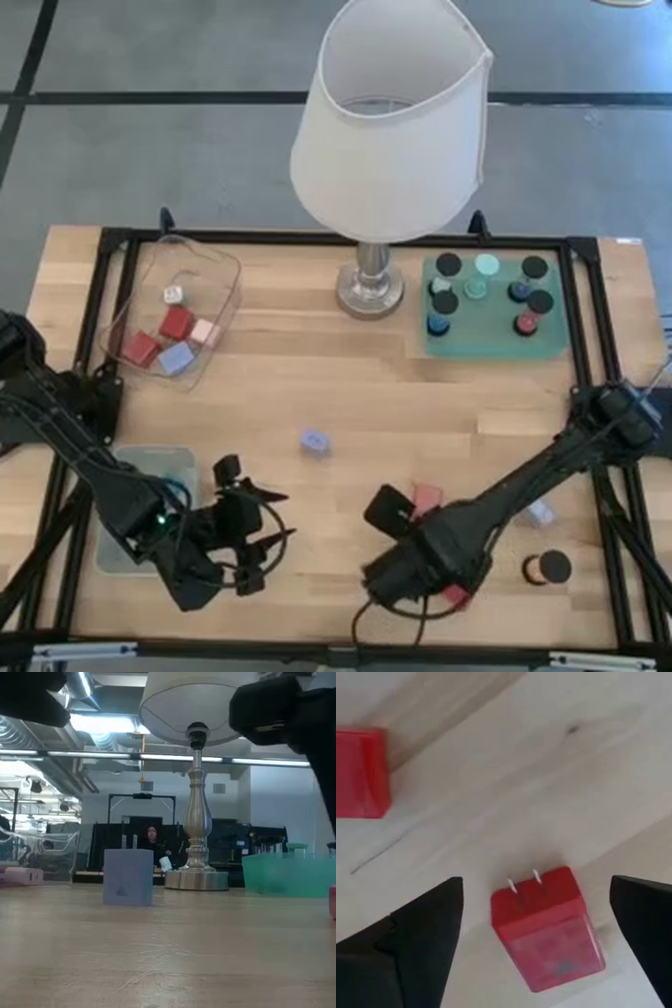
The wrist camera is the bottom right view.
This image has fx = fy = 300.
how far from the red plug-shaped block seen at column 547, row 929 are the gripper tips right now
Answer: approx 4.3cm
